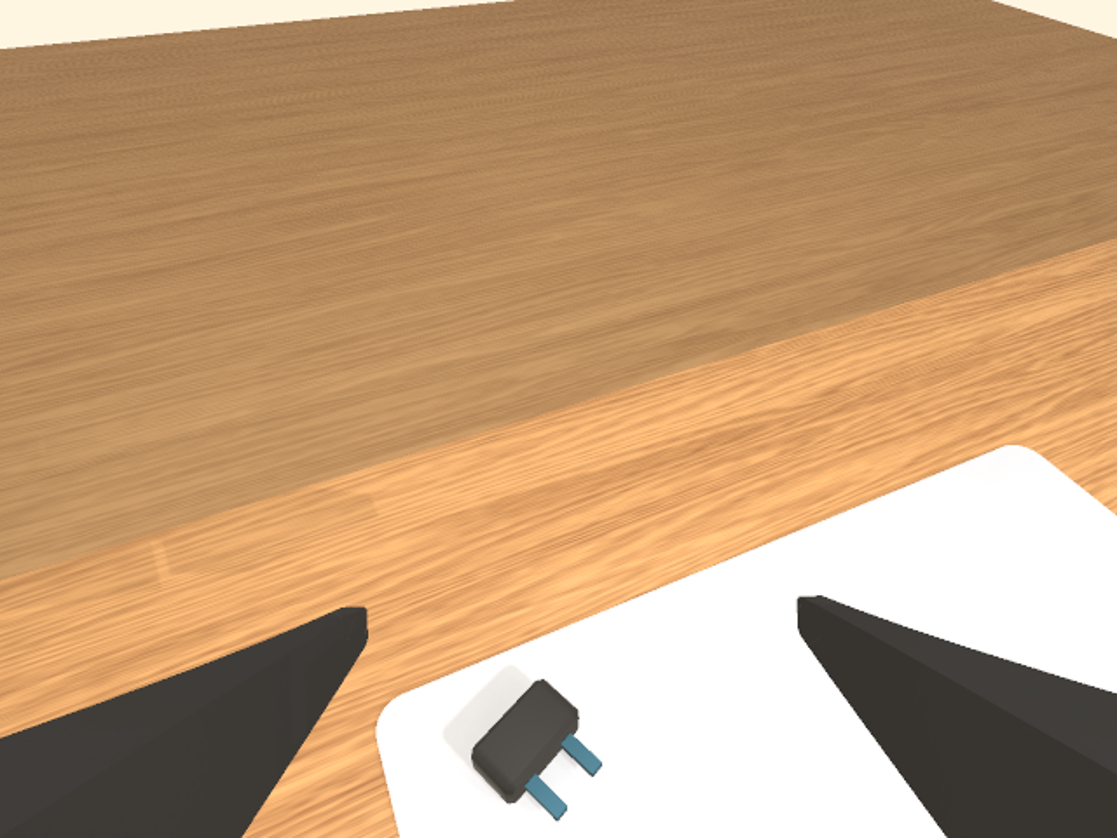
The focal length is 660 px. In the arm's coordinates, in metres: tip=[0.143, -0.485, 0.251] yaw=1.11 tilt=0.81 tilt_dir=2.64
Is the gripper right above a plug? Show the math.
Plug: at (531, 748)
Going straight down, the gripper lands at: (568, 825)
Gap right in the picture ≈ -0.016 m
Gap up in the picture ≈ 0.023 m
Picture right, in the arm's axes = (cos(yaw), sin(yaw)) = (cos(1.11), sin(1.11)) = (0.445, 0.896)
Picture up, in the arm's axes = (-sin(yaw), cos(yaw)) = (-0.896, 0.445)
Move = gap right · picture right + gap up · picture up = -0.016 · (0.445, 0.896) + 0.023 · (-0.896, 0.445) = (-0.028, -0.004) m
New position = tip + move = (0.143, -0.485) + (-0.028, -0.004) = (0.115, -0.489) m
Length of the move = √((-0.028)² + (-0.004)²) = 0.028 m
Lined up (within 0.02 m)? 0.028 ≥ 0.02, so no
